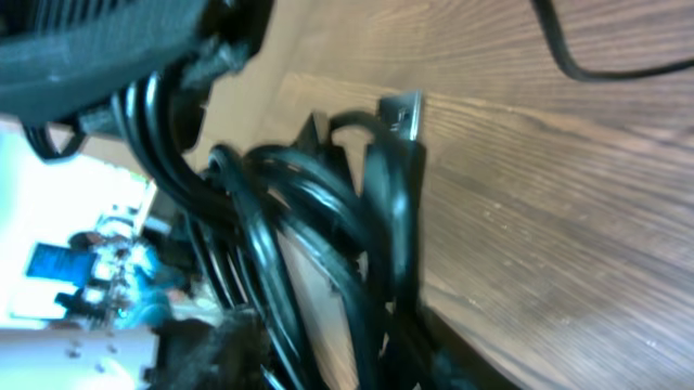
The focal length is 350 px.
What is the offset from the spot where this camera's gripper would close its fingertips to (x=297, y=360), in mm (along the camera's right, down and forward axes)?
(-13, 11, 2)

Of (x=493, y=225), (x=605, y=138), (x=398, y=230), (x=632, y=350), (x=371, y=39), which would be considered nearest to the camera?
(x=398, y=230)

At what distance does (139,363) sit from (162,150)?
0.33 m

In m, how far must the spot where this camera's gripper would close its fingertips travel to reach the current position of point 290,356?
0.02

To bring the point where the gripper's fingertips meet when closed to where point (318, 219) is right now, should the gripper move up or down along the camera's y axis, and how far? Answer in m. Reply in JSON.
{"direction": "up", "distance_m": 0.027}

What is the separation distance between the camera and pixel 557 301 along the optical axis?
23.0 cm

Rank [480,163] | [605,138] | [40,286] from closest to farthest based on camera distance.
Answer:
1. [605,138]
2. [480,163]
3. [40,286]

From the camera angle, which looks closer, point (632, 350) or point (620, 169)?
point (632, 350)

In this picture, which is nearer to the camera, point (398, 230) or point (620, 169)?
point (398, 230)

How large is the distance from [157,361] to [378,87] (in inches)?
16.42

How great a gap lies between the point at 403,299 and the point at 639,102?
24.3 centimetres

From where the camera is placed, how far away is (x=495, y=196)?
0.960ft

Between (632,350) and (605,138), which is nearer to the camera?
(632,350)

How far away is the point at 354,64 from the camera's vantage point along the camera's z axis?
57.9 centimetres

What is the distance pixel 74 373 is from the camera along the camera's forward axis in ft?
0.98

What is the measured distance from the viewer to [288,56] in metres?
0.88

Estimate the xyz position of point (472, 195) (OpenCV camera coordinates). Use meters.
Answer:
(0.113, 0.002, 0.311)

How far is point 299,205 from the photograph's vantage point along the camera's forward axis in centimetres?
10.3

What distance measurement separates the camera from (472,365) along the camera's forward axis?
0.06 m

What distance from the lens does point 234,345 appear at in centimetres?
6.9

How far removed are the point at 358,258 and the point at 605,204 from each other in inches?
8.25

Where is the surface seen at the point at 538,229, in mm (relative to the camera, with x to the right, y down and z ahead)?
(142, 26, 255)

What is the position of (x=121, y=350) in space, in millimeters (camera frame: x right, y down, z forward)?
(-206, 146, 324)

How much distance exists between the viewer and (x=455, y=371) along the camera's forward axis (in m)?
0.06

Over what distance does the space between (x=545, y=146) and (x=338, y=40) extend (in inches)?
19.42

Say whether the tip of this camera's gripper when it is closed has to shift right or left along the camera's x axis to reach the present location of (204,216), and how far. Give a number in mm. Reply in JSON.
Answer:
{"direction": "left", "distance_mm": 41}

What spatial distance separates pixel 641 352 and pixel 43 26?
28.4 centimetres
